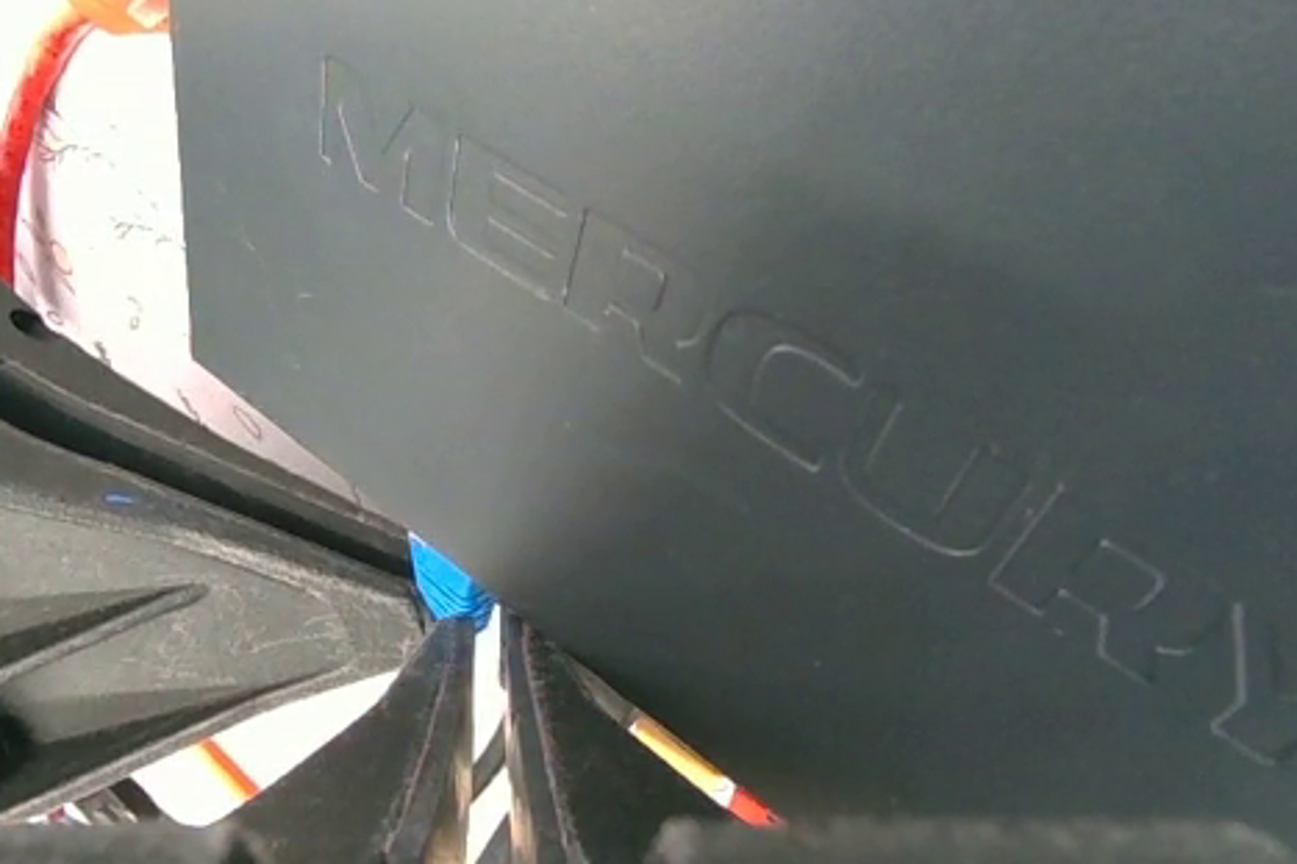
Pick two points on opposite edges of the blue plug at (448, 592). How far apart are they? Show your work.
Real size ≈ 1.4 cm
Edges: (411, 560), (484, 625)
Apparent size = sqrt((484 - 411)^2 + (625 - 560)^2) = 98 px
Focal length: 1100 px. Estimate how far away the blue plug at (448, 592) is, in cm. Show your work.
Depth = focal length * real size / apparent size = 1100 * 1.4 / 98 = 15.7 cm
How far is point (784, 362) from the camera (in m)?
0.088
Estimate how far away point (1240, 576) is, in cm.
7.4
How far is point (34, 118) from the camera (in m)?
0.200
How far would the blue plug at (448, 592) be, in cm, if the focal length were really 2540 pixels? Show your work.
Depth = focal length * real size / apparent size = 2540 * 1.4 / 98 = 36.3 cm
